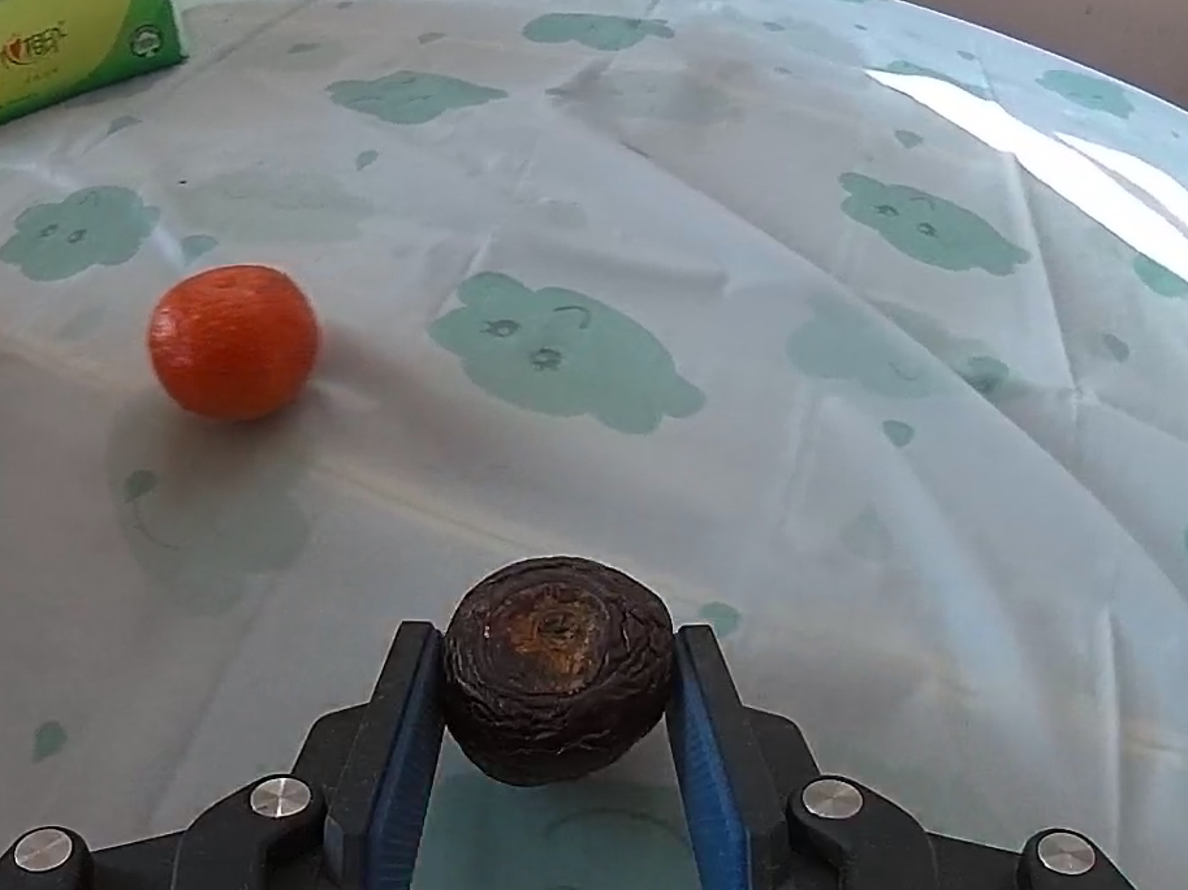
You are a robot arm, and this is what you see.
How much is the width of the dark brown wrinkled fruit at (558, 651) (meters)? Best guess: 0.032m.
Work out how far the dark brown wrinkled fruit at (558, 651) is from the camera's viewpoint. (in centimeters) 10.9cm.
